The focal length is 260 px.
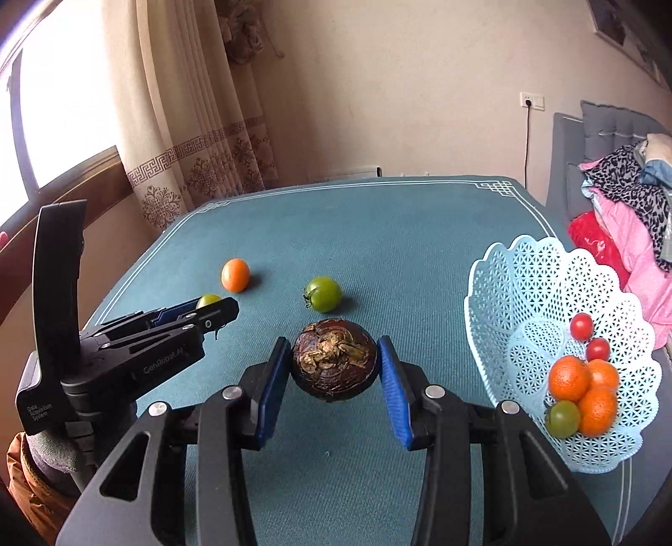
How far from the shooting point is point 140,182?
54.6 cm

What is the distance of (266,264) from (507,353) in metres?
0.301

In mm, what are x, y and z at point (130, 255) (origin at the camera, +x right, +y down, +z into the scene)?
(-601, -65, 590)

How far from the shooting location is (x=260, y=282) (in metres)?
0.314

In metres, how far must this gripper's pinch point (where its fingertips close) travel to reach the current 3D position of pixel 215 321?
0.092

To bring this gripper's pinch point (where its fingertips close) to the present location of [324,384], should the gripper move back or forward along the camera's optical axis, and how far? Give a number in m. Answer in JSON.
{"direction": "back", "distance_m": 0.031}

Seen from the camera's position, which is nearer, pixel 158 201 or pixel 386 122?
pixel 158 201

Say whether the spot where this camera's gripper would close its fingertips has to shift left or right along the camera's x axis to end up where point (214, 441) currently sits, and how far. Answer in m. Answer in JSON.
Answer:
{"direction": "left", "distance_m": 0.033}

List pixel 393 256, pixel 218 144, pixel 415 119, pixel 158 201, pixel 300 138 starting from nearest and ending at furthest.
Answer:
pixel 393 256
pixel 158 201
pixel 218 144
pixel 415 119
pixel 300 138

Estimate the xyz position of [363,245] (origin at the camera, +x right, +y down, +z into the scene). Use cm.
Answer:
(3.9, -4.1, 33.5)

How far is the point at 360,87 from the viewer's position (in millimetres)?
1071

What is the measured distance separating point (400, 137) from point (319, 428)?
1411 millimetres

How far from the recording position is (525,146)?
105.3 centimetres

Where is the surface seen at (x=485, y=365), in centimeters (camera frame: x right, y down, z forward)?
(8.6, 5.0, 12.2)

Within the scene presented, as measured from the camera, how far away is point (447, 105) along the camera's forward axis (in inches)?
41.14

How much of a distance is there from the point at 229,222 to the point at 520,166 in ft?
5.177

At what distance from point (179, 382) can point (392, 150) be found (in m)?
1.416

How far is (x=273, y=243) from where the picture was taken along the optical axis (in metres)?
0.380

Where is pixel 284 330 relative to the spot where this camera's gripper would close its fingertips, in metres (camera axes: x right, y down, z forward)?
(-0.050, 0.016, 0.122)

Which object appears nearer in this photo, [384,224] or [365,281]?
[365,281]

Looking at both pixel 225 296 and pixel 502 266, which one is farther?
pixel 225 296

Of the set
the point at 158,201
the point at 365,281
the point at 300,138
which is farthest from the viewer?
the point at 300,138

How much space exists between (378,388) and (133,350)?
17.3 centimetres

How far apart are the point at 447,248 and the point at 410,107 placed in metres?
1.195

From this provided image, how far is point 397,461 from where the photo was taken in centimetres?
14.2

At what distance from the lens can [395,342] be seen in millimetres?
218

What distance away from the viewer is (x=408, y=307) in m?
0.245
